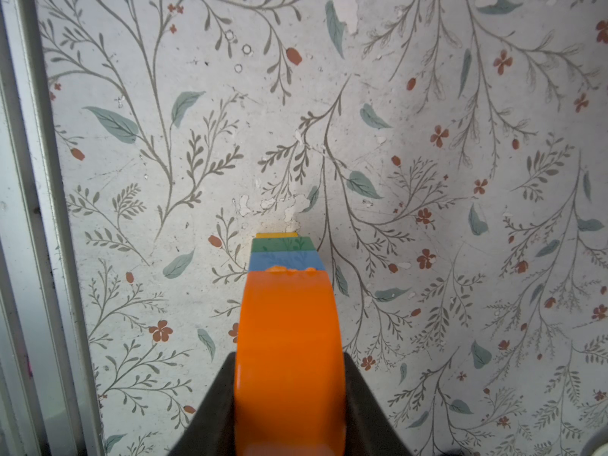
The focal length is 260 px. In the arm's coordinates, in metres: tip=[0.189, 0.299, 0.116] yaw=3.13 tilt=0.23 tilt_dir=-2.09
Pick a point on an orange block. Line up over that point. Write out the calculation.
Orange block: at (290, 361)
Where the gripper would land: (290, 368)
Error right in the image ≈ -0.001 m
Error up in the image ≈ 0.016 m
Image right, in the arm's axes = (cos(yaw), sin(yaw)) = (cos(3.13), sin(3.13)) = (-1.000, 0.012)
Image up, in the arm's axes = (-sin(yaw), cos(yaw)) = (-0.012, -1.000)
Move = error right × image right + error up × image up = -0.001 × (-1.000, 0.012) + 0.016 × (-0.012, -1.000) = (0.001, -0.016) m
New position = tip + move = (0.189, 0.299) + (0.001, -0.016) = (0.190, 0.283) m
Length of the move = √(0.001² + (-0.016)²) = 0.016 m
Lined up to begin with (within 0.02 m)? 0.016 < 0.02, so yes
